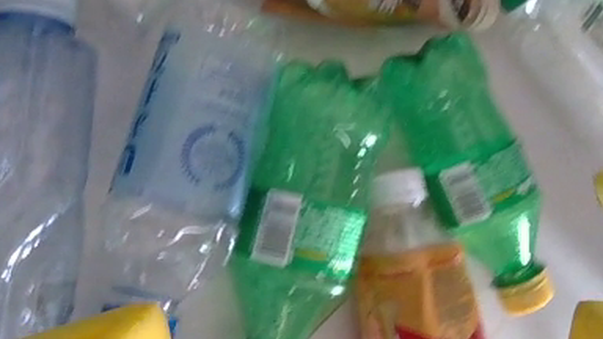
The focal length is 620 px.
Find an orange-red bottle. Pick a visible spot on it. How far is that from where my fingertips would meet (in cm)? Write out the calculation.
Where the fingertips would meet: at (369, 335), depth: about 9.4 cm
Orange-red bottle: at (409, 280), depth: about 29.6 cm
Ahead = object depth - fingertip depth = 29.6 - 9.4 = 20.2 cm
Right of the fingertips: about 2.2 cm
Down from the fingertips: about 4.9 cm
Distance = sqrt(ahead^2 + right^2 + down^2) = sqrt(20.2^2 + 2.2^2 + 4.9^2) = 20.9 cm
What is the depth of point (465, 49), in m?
0.353
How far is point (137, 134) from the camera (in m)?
0.259
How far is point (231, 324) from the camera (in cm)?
29.6
